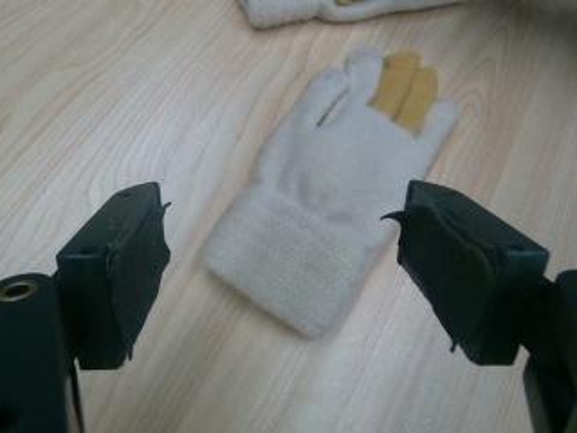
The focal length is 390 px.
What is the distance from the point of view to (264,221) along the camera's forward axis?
0.20m

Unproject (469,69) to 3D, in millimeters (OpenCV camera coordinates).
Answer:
(132, -108, 296)

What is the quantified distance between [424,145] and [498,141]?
0.200 ft

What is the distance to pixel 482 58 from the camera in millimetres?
303

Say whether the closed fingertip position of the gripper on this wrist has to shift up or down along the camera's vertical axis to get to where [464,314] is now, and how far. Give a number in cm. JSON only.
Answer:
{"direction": "down", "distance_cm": 2.5}

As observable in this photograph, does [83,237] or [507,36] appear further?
[507,36]

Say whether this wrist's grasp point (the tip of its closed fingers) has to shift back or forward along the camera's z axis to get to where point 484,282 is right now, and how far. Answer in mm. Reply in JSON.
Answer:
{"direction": "back", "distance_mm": 31}

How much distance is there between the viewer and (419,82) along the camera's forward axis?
267mm

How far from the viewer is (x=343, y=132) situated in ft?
0.73

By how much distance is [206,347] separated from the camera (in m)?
0.19

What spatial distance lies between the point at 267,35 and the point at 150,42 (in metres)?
0.08

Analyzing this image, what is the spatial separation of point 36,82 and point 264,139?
145 millimetres

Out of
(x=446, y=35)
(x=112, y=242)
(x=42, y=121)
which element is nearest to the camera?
(x=112, y=242)

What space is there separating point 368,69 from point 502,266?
222 mm

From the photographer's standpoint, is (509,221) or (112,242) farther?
(509,221)

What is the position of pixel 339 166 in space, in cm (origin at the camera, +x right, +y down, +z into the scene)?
(2.7, -2.6, 21.1)

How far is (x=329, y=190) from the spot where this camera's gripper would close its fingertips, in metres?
0.10

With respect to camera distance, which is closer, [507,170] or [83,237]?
[83,237]

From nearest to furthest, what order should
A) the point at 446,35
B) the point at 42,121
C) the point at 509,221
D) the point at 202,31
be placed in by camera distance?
the point at 42,121
the point at 509,221
the point at 202,31
the point at 446,35

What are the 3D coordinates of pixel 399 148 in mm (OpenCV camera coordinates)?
(65, -40, 238)

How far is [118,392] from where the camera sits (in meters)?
0.17

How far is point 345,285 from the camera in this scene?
195mm

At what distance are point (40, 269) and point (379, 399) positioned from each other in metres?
0.18

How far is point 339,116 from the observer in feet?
0.77

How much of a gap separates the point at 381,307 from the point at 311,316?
4.5 cm

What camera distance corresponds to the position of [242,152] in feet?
0.77

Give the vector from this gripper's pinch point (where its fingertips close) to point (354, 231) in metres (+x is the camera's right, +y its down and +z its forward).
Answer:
(0.037, 0.012, 0.096)
